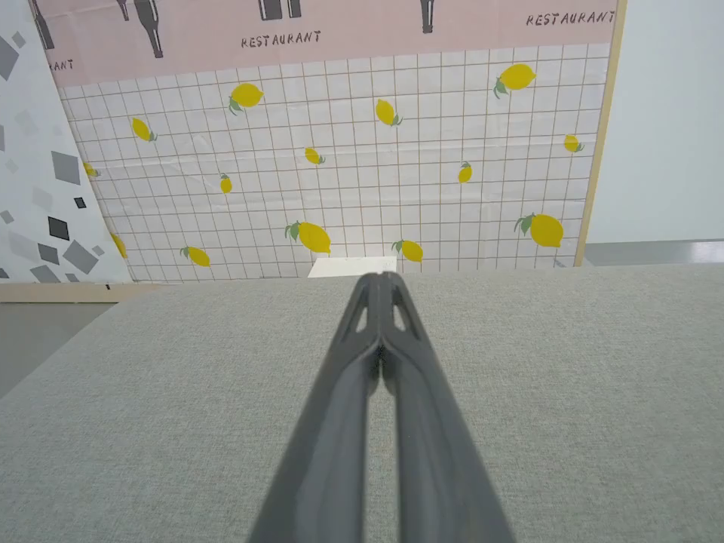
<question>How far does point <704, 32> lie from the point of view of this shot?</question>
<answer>825 millimetres from the camera.</answer>
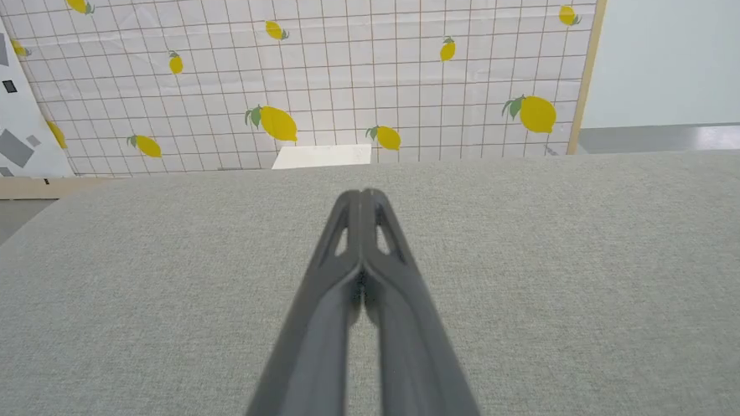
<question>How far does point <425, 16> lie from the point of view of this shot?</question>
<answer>807 millimetres from the camera.</answer>
